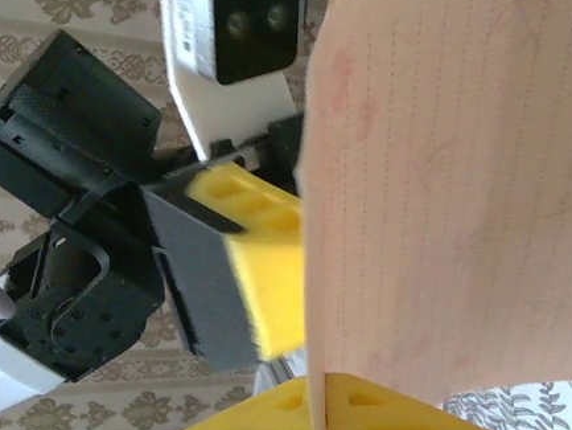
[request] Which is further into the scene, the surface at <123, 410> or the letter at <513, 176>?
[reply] surface at <123, 410>
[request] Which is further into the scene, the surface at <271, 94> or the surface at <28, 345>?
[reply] surface at <28, 345>
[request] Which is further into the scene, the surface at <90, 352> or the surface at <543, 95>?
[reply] surface at <90, 352>
